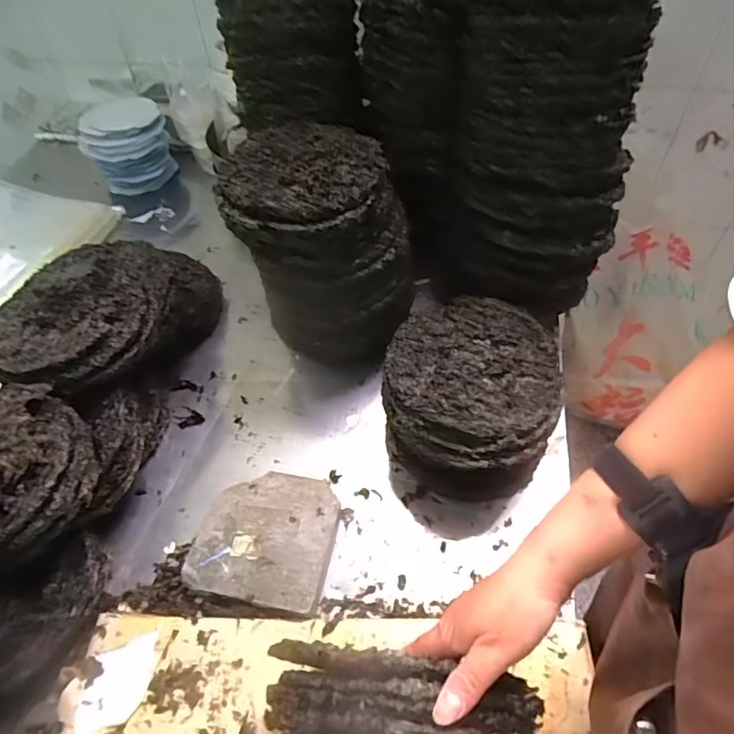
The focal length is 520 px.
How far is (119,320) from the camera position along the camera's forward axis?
0.615 meters

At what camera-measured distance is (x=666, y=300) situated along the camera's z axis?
1.145 m

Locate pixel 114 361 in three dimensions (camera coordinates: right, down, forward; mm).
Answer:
(-294, -6, 601)

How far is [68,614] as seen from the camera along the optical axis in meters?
0.521

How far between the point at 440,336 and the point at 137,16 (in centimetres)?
108.9

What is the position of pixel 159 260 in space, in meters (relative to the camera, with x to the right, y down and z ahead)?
(-0.290, -0.148, 0.721)

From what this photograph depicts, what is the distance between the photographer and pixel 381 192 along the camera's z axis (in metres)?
0.618

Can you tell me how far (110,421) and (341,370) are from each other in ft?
1.004

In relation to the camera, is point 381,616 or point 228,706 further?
point 381,616

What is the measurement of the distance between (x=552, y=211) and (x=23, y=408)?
0.633 m

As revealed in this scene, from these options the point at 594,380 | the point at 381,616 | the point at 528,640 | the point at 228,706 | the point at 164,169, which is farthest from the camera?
the point at 594,380

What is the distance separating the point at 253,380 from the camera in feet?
2.484

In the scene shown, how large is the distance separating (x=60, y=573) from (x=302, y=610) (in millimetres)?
263

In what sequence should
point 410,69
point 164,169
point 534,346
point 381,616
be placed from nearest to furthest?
point 381,616
point 534,346
point 410,69
point 164,169

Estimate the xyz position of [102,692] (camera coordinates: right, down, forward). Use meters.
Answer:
(-0.256, 0.315, 0.501)

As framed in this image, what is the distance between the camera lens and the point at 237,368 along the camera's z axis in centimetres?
77.0

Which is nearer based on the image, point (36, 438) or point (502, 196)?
point (36, 438)

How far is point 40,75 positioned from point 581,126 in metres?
1.276

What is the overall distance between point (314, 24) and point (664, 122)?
73.4 centimetres

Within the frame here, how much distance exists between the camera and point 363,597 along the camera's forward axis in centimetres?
56.5

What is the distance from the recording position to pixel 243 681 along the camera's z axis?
501 millimetres

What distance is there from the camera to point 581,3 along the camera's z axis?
0.470 metres

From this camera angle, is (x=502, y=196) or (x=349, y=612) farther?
(x=502, y=196)
